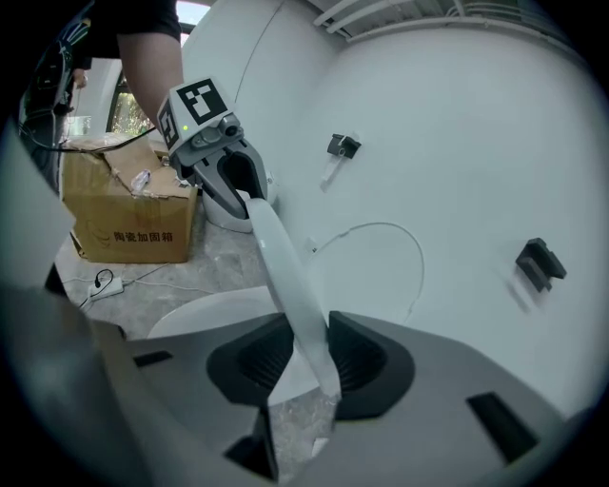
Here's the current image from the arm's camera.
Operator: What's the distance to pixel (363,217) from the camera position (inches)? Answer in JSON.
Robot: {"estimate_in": 30.3}
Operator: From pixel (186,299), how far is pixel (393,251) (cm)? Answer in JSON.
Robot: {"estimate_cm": 104.6}
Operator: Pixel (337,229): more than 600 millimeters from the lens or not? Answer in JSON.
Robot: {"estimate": true}
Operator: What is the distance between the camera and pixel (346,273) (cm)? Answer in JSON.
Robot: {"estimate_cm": 44.8}
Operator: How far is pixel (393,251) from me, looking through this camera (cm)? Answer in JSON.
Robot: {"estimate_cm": 36.3}
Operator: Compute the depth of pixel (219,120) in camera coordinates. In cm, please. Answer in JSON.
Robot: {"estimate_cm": 13.4}
